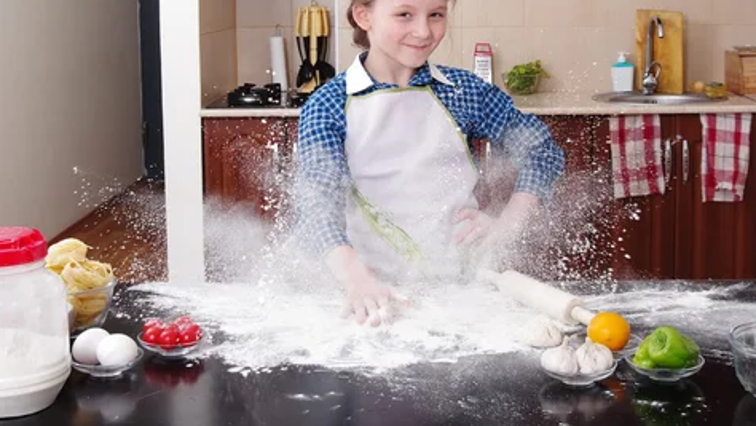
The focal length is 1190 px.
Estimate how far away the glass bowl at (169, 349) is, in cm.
165.8
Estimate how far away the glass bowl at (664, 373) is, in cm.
153.6
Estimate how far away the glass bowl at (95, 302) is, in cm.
175.4
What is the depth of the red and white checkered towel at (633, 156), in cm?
423.0
